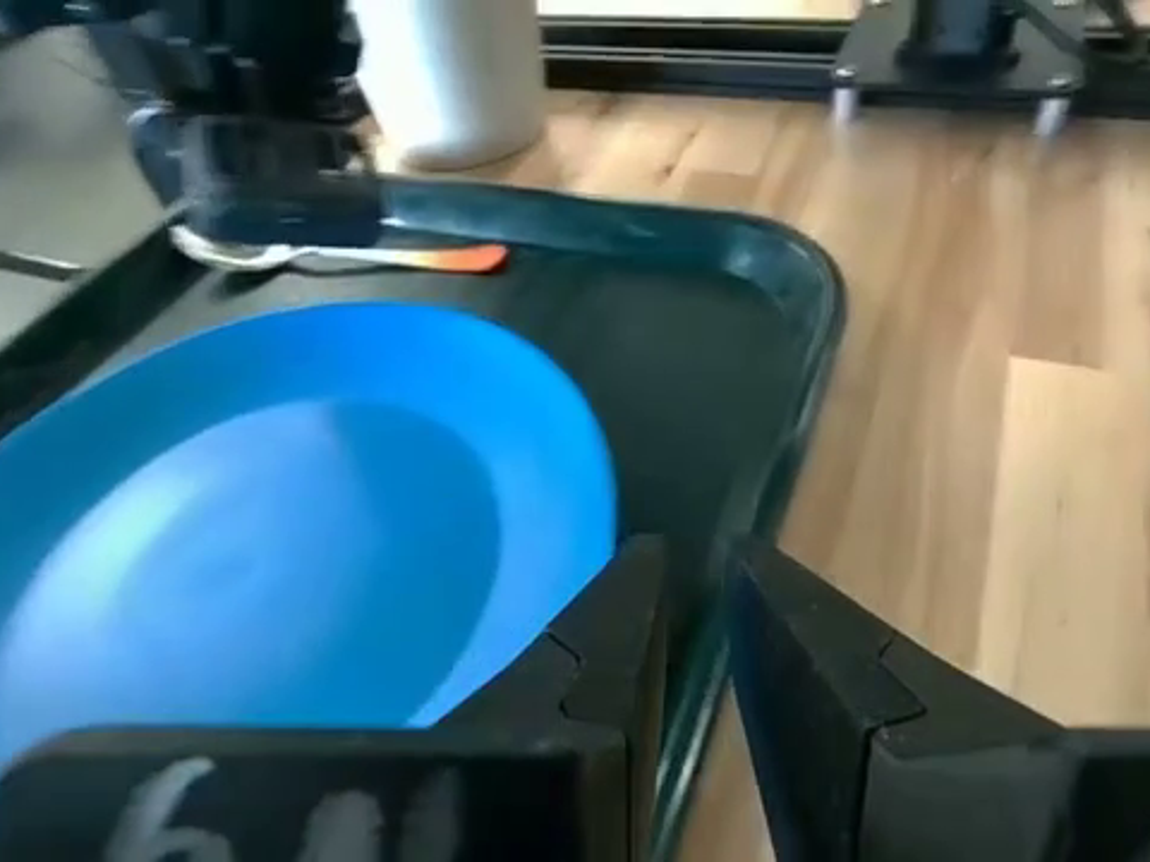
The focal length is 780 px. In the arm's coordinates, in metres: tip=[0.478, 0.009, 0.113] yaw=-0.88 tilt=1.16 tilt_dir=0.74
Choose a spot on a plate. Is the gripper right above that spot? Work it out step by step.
Plate: at (269, 551)
Spot straight below the gripper: (728, 858)
Offset right in the image ≈ -0.150 m
Offset up in the image ≈ 0.101 m
Image right, in the arm's axes = (cos(yaw), sin(yaw)) = (cos(-0.88), sin(-0.88)) = (0.637, -0.771)
Image up, in the arm's axes = (-sin(yaw), cos(yaw)) = (0.771, 0.637)
Move = offset right × image right + offset up × image up = -0.150 × (0.637, -0.771) + 0.101 × (0.771, 0.637) = (-0.018, 0.180) m
Goal = tip + move = (0.478, 0.009) + (-0.018, 0.180) = (0.460, 0.189) m
Distance to move = √((-0.018)² + 0.180²) = 0.181 m
Lined up (within 0.02 m)? 0.181 ≥ 0.02, so no
